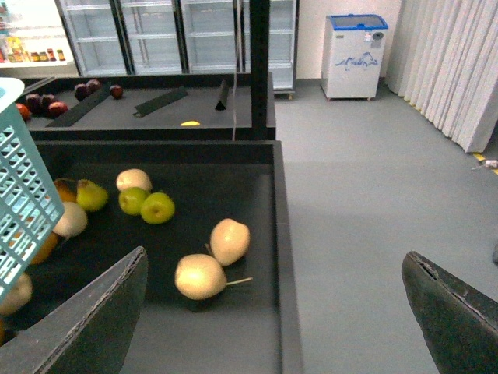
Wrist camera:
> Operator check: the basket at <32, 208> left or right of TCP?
left
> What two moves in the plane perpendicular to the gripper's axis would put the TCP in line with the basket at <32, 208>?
left by 11.7 inches and down by 6.1 inches
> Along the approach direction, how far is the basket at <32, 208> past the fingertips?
about 10.4 inches
